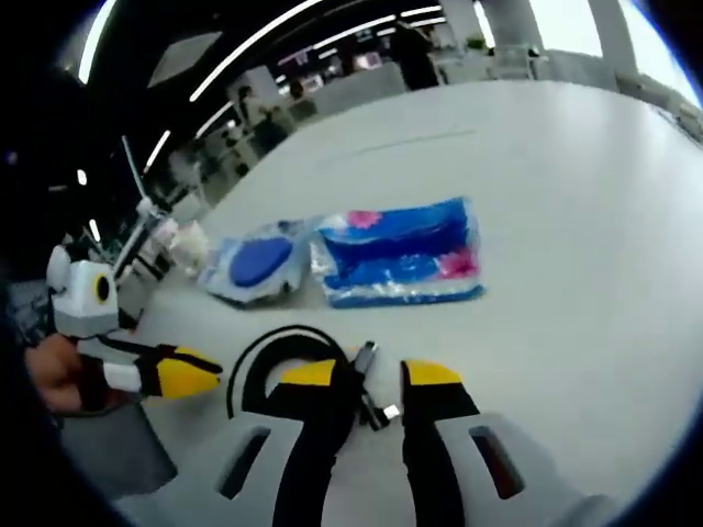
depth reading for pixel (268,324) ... 8.0 inches.
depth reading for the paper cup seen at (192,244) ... 11.3 inches.
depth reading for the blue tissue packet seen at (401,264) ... 7.0 inches.
